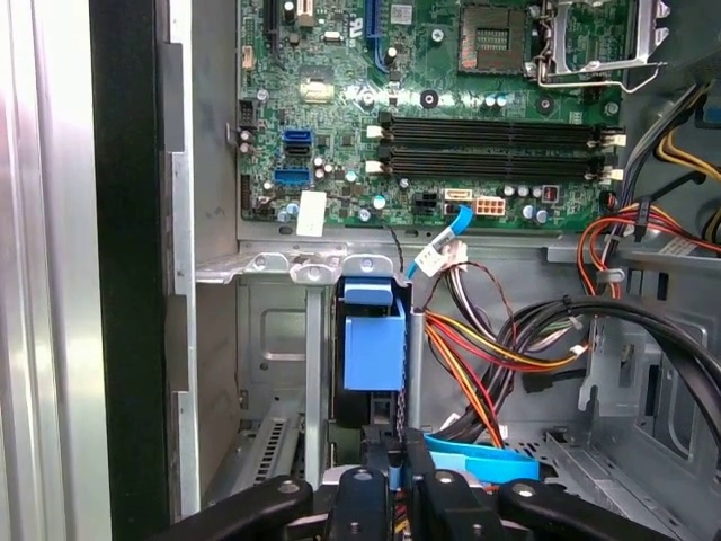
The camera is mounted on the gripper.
1. Nearer to camera: the point at x=245, y=62, or the disk seen at x=372, y=349?
Options: the point at x=245, y=62 | the disk seen at x=372, y=349
the disk seen at x=372, y=349
2. How far is the disk seen at x=372, y=349 from the point at x=258, y=142?
Options: 0.097 meters | 0.653 meters | 0.345 meters | 0.183 meters
0.183 meters
3. What's the range from the camera to the point at x=371, y=173?
Options: 0.287 meters | 0.529 meters | 0.155 meters
0.287 meters
4. The point at x=699, y=514 and the point at x=245, y=62: distance?
Options: 0.542 meters | 0.355 meters
0.355 meters
